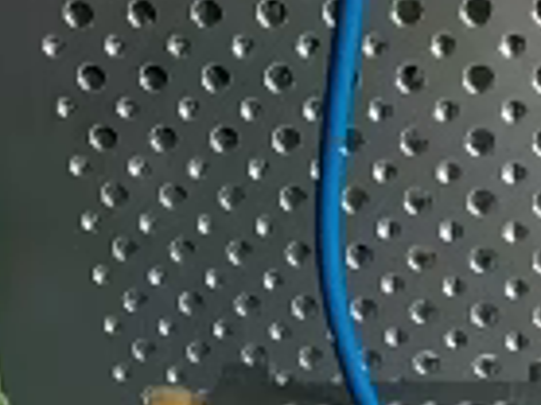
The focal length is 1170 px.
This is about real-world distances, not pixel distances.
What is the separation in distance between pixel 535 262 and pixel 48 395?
0.185 metres

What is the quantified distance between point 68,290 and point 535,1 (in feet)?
0.614

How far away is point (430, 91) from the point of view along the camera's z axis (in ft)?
1.122

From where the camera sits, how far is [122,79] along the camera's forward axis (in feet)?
1.198

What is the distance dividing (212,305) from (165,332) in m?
0.022

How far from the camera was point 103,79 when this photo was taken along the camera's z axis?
1.222 feet

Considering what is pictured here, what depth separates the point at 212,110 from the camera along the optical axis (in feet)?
1.189

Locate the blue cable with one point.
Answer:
(340, 114)

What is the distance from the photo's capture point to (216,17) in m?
0.350

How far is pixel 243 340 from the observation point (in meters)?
0.399

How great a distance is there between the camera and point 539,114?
1.105 ft

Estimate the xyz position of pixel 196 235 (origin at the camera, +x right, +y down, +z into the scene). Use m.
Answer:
(-0.024, 0.011, 0.385)

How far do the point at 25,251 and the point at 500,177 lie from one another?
16.3 centimetres

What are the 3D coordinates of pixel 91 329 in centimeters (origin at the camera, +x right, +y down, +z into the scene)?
(-6.2, 4.4, 41.4)

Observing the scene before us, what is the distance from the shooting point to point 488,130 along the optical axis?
0.346 meters
